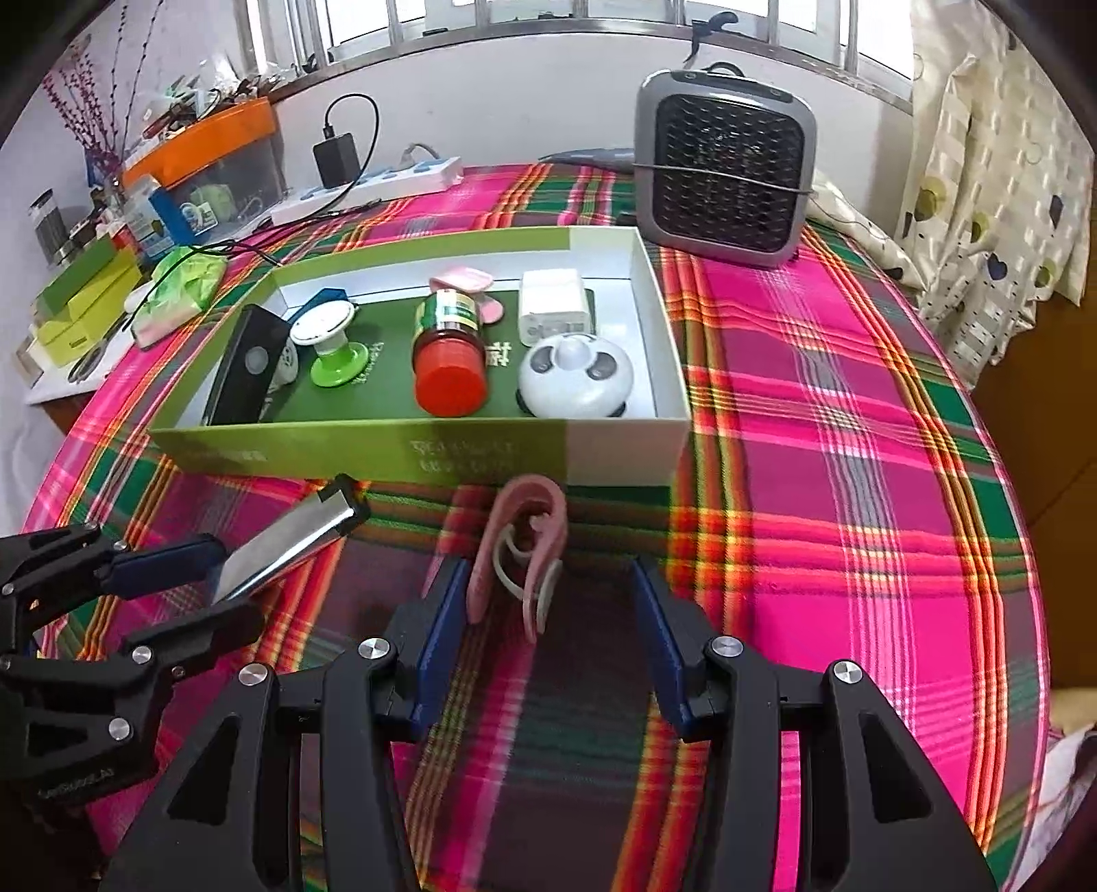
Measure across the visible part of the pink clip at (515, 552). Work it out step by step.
Physical span ≈ 2.5 cm
Edge pixels: (481, 543), (562, 566)
Span in pixels = √((562 - 481)² + (566 - 543)²) = 84 px
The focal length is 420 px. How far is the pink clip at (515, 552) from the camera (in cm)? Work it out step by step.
Depth = focal length · physical span / span in pixels = 420 · 2.5 / 84 = 12.5 cm
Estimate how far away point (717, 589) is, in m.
0.123
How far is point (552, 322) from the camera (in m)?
0.182
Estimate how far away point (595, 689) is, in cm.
10.8
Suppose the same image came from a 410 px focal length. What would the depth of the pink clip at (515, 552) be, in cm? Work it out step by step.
Depth = focal length · physical span / span in pixels = 410 · 2.5 / 84 = 12.2 cm
